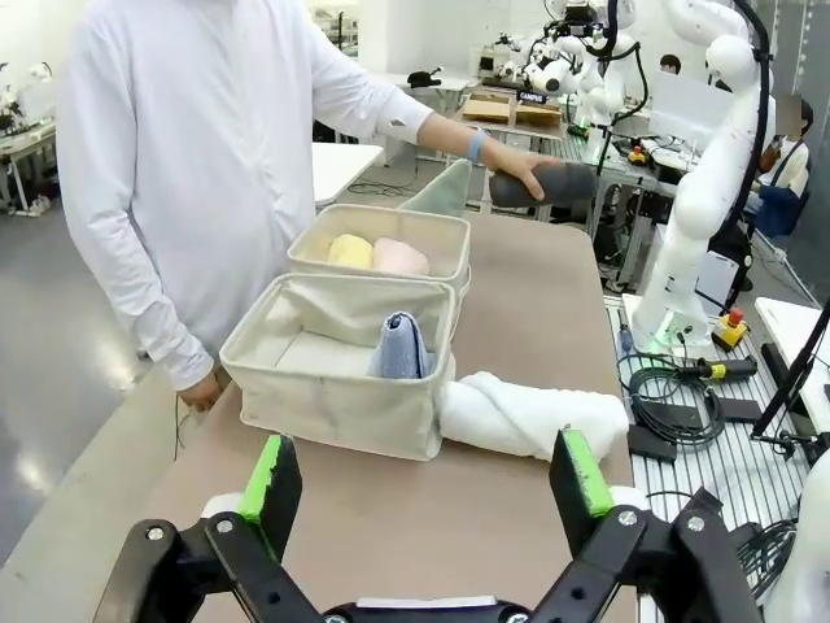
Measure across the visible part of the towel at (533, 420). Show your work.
Physical size ≈ 8.5 cm
Endpoints: (527, 454), (539, 389)
Apparent size = √((539 - 527)² + (454 - 389)²) = 66 px
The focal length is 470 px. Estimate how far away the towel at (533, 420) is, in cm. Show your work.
Distance = focal length · physical size / apparent size = 470 · 8.5 / 66 = 60.5 cm
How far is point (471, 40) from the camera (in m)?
3.951
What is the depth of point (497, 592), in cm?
44.2
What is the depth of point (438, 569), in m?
0.467
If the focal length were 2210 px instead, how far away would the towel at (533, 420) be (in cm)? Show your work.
Distance = focal length · physical size / apparent size = 2210 · 8.5 / 66 = 284.6 cm
